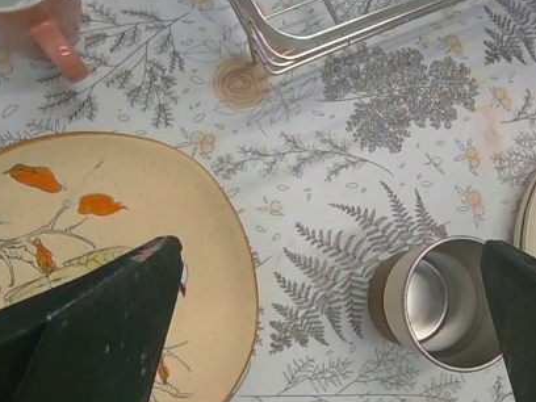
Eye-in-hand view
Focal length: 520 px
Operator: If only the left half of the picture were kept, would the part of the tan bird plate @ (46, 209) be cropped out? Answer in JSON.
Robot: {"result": "no"}
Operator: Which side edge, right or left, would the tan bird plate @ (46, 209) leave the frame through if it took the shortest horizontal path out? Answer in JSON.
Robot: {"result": "left"}
